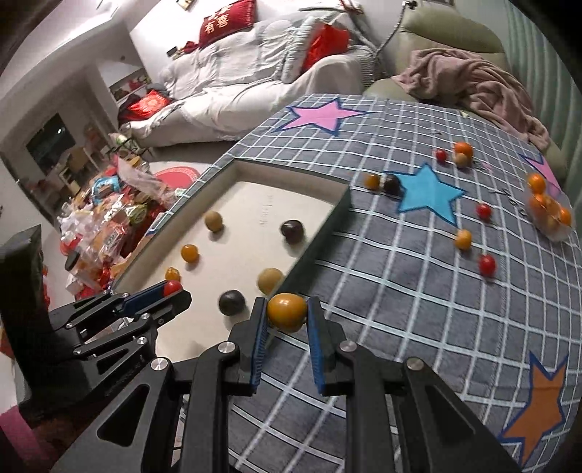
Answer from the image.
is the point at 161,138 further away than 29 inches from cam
yes
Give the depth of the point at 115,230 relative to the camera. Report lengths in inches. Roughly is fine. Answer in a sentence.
The depth of the point at 115,230 is 22 inches.
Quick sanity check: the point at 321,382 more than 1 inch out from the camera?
yes
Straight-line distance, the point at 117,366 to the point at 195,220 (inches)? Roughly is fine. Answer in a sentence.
The distance separating the point at 117,366 and the point at 195,220 is roughly 11 inches.
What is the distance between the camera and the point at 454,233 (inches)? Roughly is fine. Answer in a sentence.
The distance between the lens and the point at 454,233 is 8 inches.
